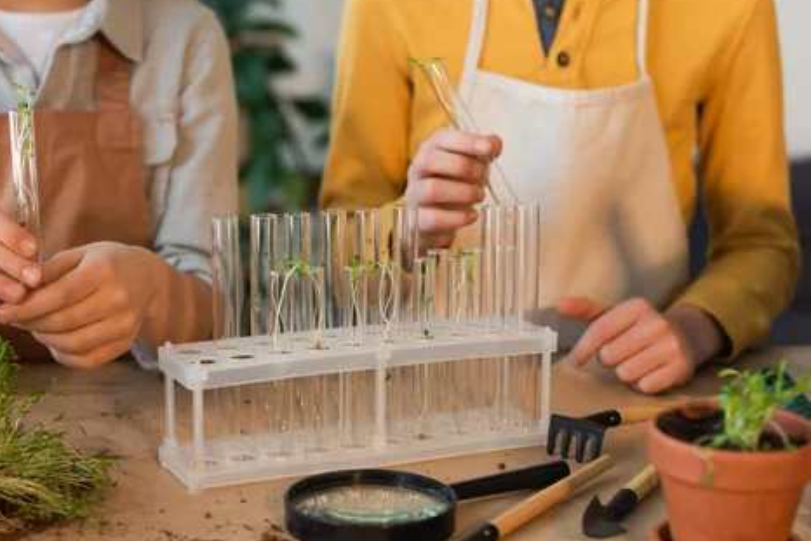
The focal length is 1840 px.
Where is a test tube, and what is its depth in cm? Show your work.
Pixel: (263, 315)
Endpoints: (261, 451), (263, 214)
Apparent span = √((263 − 261)² + (451 − 214)²) = 237 px
True span ≈ 14.5 cm
Distance = focal length × true span ÷ apparent span = 1840 × 14.5 ÷ 237 = 112.6 cm
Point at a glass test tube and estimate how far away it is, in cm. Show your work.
Pixel: (225, 326)
Endpoints: (223, 453), (225, 216)
Apparent span = √((225 − 223)² + (453 − 216)²) = 237 px
True span ≈ 14.6 cm
Distance = focal length × true span ÷ apparent span = 1840 × 14.6 ÷ 237 = 113.4 cm
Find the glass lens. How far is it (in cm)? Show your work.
Pixel: (371, 505)
Endpoints: (296, 503), (449, 505)
Apparent span = √((449 − 296)² + (505 − 503)²) = 153 px
True span ≈ 8.6 cm
Distance = focal length × true span ÷ apparent span = 1840 × 8.6 ÷ 153 = 103.4 cm
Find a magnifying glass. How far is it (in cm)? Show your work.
Pixel: (394, 505)
Endpoints: (286, 522), (568, 474)
Apparent span = √((568 − 286)² + (522 − 474)²) = 286 px
True span ≈ 15.9 cm
Distance = focal length × true span ÷ apparent span = 1840 × 15.9 ÷ 286 = 102.3 cm
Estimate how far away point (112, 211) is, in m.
1.373
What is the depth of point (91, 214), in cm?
136.8
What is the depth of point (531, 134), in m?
1.441
